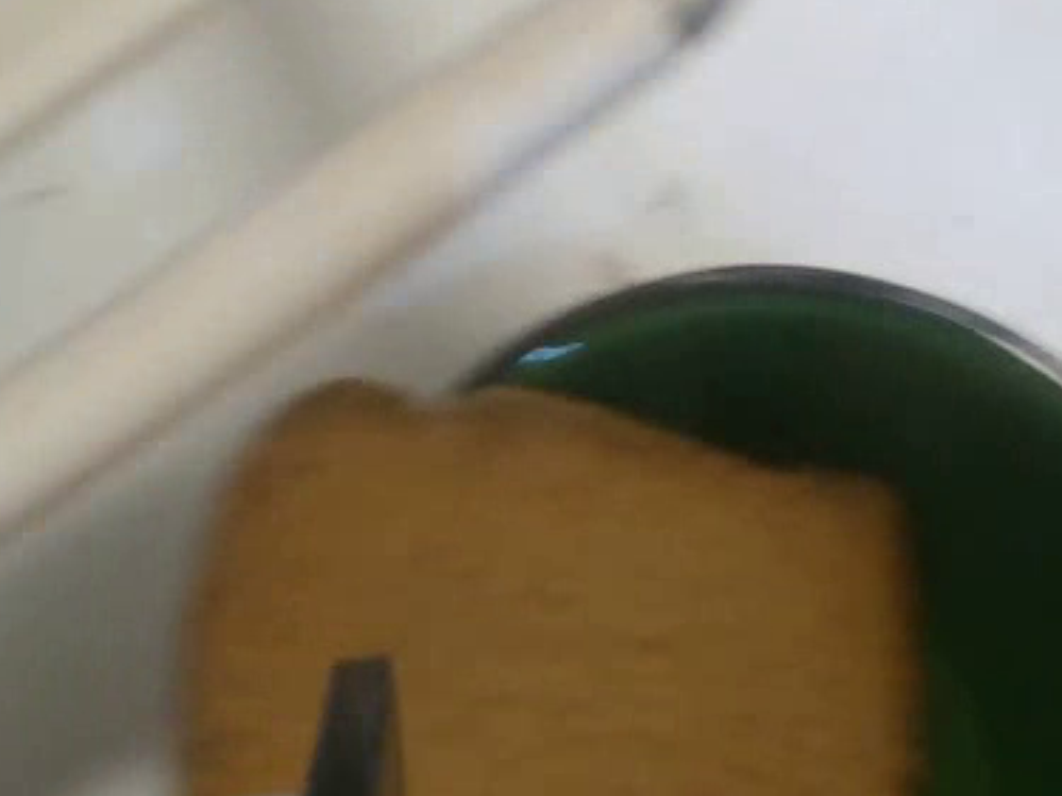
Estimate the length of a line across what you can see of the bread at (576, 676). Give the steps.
Actual span ≈ 12.7 cm
Endpoints: (203, 576), (920, 769)
Span in the image = √((920 - 203)² + (769 - 576)²) = 743 px
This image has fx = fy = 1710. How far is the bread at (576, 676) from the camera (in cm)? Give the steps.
Distance = focal length · actual span / span in the image = 1710 · 12.7 / 743 = 29.2 cm
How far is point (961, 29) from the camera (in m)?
0.366
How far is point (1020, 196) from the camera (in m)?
0.353
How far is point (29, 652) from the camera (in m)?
0.353
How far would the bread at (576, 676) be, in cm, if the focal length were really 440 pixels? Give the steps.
Distance = focal length · actual span / span in the image = 440 · 12.7 / 743 = 7.5 cm
